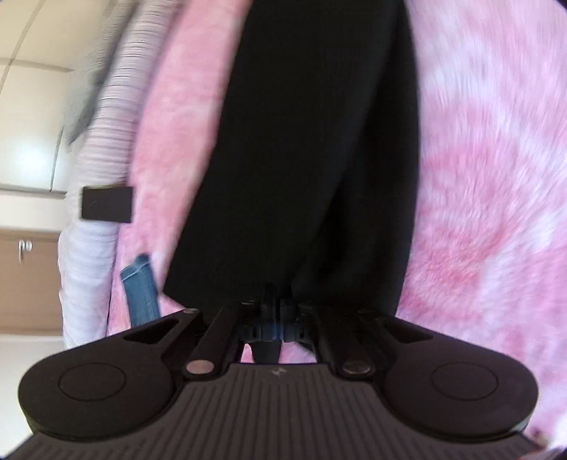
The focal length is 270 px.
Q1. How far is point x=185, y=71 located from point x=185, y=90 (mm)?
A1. About 52 mm, straight-line.

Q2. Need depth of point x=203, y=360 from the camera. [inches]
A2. Point x=203, y=360 sits about 2.5 in away.

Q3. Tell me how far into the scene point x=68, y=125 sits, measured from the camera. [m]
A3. I'd estimate 0.582 m.

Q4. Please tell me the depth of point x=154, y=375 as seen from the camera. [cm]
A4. About 5.4 cm from the camera.

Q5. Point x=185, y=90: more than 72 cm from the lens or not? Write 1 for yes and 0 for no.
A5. 0

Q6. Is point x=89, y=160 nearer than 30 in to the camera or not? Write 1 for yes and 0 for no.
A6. 1

